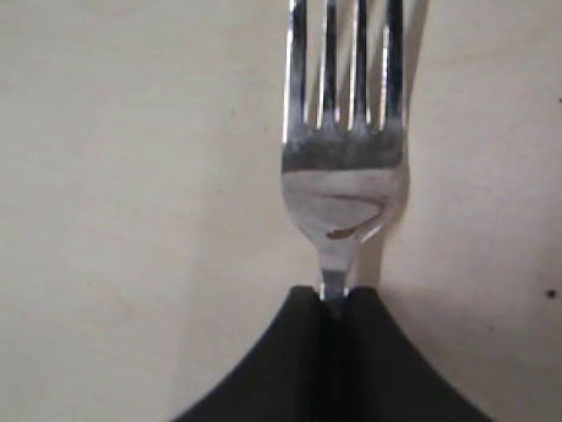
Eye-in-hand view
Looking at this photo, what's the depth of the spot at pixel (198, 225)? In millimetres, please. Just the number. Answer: 146
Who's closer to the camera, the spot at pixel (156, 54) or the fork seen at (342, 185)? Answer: fork seen at (342, 185)
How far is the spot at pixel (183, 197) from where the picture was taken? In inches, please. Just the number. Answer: 5.9
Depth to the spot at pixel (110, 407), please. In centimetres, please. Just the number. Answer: 15.4
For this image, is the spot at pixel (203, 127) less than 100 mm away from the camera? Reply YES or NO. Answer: NO
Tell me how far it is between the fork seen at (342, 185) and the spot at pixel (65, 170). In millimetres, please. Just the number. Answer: 82
